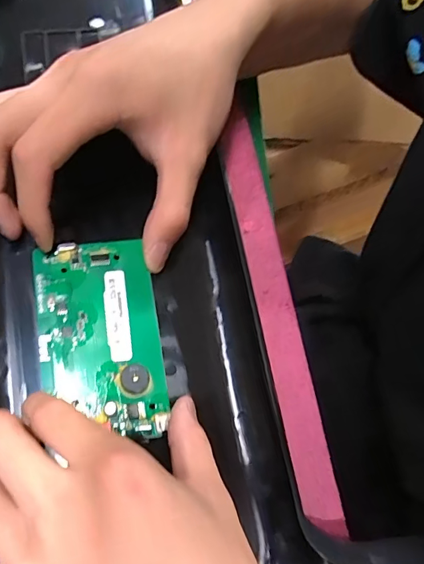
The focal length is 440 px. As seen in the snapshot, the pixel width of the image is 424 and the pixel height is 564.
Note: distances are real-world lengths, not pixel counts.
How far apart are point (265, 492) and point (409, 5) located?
0.957ft

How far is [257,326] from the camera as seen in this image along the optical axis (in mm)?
238

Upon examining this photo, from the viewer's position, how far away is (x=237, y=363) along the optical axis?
224mm

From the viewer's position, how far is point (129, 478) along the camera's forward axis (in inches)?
4.72

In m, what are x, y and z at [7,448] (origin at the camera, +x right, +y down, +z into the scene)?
(-0.069, 0.057, 0.127)

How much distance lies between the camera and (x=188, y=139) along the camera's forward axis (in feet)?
0.776

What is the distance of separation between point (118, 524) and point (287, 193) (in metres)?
0.676

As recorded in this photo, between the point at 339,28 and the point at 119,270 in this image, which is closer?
the point at 119,270

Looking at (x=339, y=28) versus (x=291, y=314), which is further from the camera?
(x=339, y=28)

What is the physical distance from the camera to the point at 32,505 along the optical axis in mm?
113

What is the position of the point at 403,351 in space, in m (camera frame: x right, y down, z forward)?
(0.130, 0.059, 0.325)

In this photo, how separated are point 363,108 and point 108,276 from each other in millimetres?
479

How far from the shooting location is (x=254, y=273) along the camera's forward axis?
257mm

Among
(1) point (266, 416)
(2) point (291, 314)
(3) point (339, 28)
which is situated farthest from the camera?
(3) point (339, 28)

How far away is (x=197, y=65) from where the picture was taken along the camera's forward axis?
0.784 ft

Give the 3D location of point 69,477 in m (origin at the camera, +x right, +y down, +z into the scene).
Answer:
(-0.046, 0.065, 0.123)

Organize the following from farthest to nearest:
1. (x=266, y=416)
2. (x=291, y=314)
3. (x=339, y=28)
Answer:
(x=339, y=28)
(x=291, y=314)
(x=266, y=416)

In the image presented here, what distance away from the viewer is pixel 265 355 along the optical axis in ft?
0.758

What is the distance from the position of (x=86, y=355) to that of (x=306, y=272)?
290mm

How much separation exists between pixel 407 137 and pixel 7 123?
0.566 metres

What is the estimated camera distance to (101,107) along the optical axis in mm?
213
